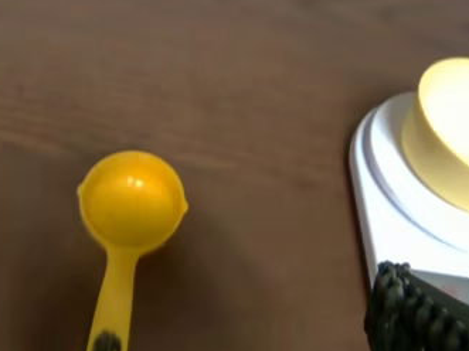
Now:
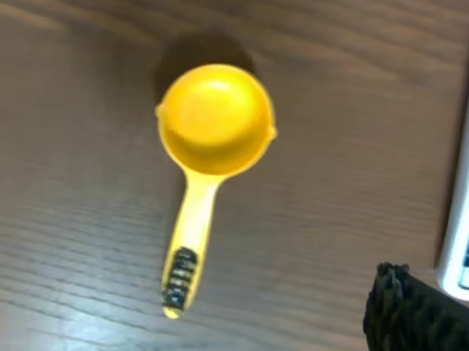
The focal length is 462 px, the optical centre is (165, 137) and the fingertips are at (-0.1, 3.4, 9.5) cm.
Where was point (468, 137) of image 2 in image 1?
[362, 222]
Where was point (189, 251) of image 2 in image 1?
[111, 335]
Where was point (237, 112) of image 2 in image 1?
[151, 188]
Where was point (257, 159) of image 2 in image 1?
[174, 230]
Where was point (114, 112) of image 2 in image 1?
[37, 208]
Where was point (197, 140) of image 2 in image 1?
[116, 214]
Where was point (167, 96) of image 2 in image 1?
[87, 177]
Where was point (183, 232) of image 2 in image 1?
[104, 312]
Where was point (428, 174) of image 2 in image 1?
[341, 259]
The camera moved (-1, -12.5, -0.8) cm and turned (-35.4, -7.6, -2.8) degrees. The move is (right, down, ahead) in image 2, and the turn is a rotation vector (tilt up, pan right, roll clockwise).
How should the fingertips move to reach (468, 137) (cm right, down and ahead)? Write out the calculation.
In image 1: (362, 222)
Lens distortion: small
With the camera's turn undone = (362, 222) rotated by (35.4, 7.6, 2.8) degrees = (463, -70)
Shift in y = -70 - 137 = -207 px
Pixels from centre = -70 - 137 = -207 px
Depth = (focal length · move down - pixels from centre · move ahead) / shift = (462 · (-12.5) - (-207) · (-0.8)) / (-207) = (-5775 - 165.6) / (-207) = -5940.6 / (-207) = 28.7 cm
Right of the camera ≈ 19.1 cm
Down from the camera ≈ 0.1 cm
Offset = (right, down, depth) - fingertips = (19.1, 0.1, 28.7) - (-0.1, 3.4, 9.5) = (19.2, -3.3, 19.2) cm
Between the fingers? no
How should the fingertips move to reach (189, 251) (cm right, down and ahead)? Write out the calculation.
In image 1: (111, 335)
Lens distortion: small
With the camera's turn undone = (111, 335) rotated by (35.4, 7.6, 2.8) degrees = (174, 35)
Shift in y = 35 - 251 = -216 px
Pixels from centre = 35 - 137 = -102 px
Depth = (focal length · move down - pixels from centre · move ahead) / shift = (462 · (-12.5) - (-102) · (-0.8)) / (-216) = (-5775 - 81.6) / (-216) = -5856.6 / (-216) = 27.1 cm
Right of the camera = (x - centre x) · depth / focal length = (189 - 165) · 27.1 / 462 = 1.4 cm
Down from the camera = (y - centre y) · depth / focal length = (251 - 137) · 27.1 / 462 = 6.7 cm
Offset = (right, down, depth) - fingertips = (1.4, 6.7, 27.1) - (-0.1, 3.4, 9.5) = (1.5, 3.3, 17.6) cm
Between the fingers? no
